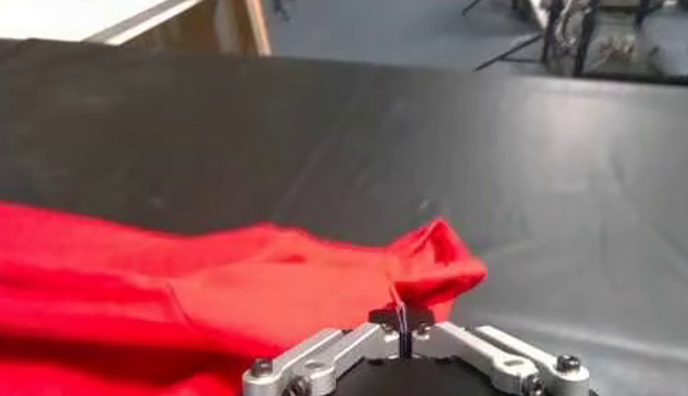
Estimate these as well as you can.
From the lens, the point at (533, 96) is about 48.8 cm away.
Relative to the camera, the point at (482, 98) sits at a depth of 49.5 cm.
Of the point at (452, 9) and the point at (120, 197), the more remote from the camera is the point at (452, 9).
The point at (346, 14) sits 322.8 cm from the camera.
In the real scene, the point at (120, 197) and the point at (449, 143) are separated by 29.7 cm, point to point.
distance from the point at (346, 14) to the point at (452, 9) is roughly 72.7 cm
